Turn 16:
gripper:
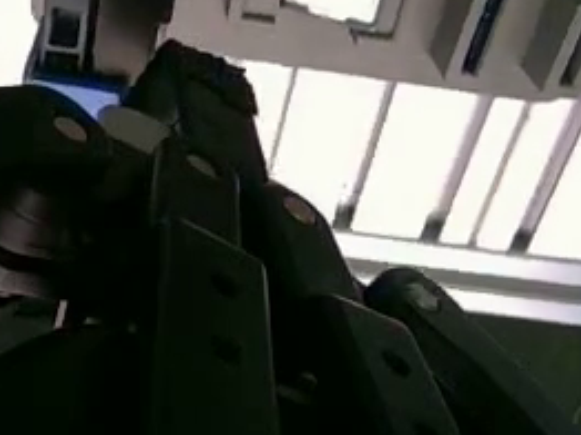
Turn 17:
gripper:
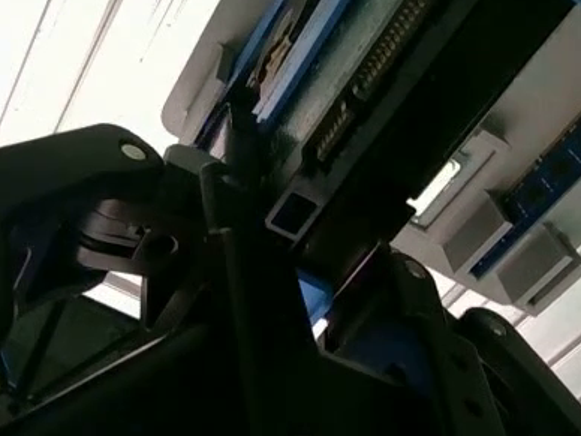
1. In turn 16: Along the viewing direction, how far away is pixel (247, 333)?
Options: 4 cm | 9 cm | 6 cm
9 cm
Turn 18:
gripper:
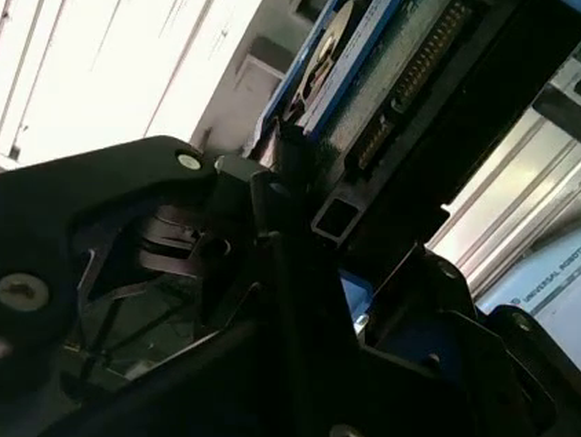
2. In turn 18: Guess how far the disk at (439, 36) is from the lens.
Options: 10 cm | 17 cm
10 cm
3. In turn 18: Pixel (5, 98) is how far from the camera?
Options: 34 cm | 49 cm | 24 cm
49 cm
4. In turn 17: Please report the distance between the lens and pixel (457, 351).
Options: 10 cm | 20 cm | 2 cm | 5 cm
10 cm
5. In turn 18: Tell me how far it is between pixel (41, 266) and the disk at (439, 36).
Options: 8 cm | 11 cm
8 cm
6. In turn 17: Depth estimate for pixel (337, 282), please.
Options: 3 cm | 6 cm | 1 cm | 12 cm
12 cm
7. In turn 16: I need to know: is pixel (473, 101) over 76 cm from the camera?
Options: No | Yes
No
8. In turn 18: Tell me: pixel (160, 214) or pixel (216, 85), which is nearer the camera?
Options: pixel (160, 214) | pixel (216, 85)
pixel (160, 214)
